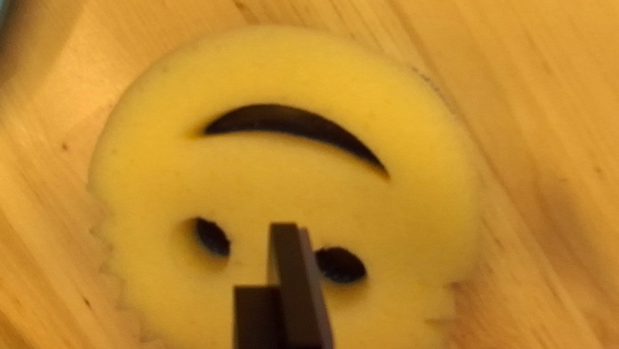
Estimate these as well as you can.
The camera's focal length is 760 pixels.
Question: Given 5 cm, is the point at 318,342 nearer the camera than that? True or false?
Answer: False.

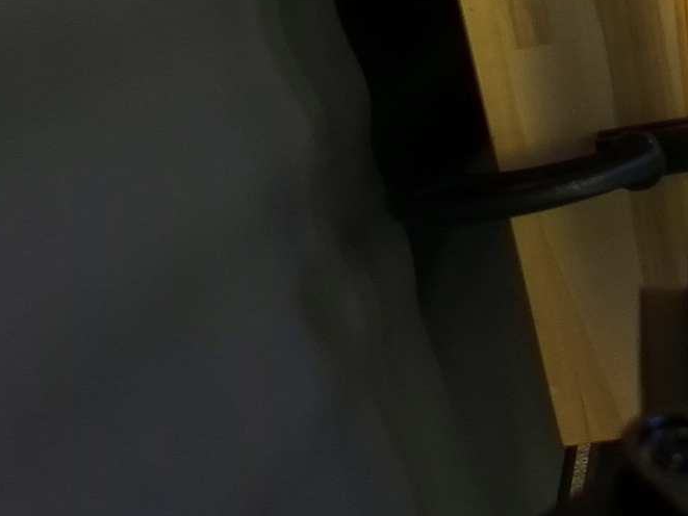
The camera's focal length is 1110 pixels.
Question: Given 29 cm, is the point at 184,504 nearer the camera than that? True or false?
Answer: False.

